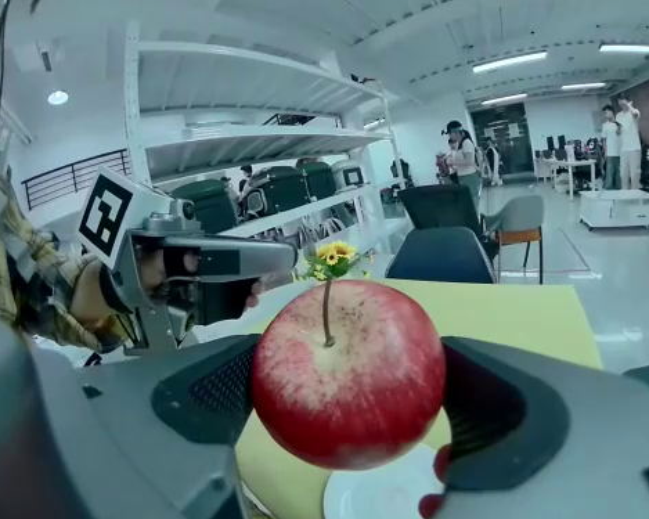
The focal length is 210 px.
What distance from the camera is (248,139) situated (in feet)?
2.95

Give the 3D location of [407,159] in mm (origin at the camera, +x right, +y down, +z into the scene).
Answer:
(2271, -2748, 5093)

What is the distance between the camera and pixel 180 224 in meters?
0.18

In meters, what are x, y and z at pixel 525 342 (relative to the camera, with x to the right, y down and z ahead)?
(0.361, 0.166, 0.276)

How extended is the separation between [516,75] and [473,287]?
5942 mm

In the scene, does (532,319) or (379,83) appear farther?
(379,83)

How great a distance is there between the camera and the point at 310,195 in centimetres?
121.0

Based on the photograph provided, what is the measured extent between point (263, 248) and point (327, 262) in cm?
38.9

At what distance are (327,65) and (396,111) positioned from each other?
379.8 centimetres

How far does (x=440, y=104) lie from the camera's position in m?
3.92

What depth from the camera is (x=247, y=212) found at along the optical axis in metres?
1.15

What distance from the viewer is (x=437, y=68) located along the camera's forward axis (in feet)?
8.65

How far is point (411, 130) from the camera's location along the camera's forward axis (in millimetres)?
4671

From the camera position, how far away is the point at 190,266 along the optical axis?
156mm

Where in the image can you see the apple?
(348,370)

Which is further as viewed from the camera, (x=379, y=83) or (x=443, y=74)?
(x=443, y=74)

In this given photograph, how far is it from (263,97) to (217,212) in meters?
1.03

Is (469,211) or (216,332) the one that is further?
(469,211)
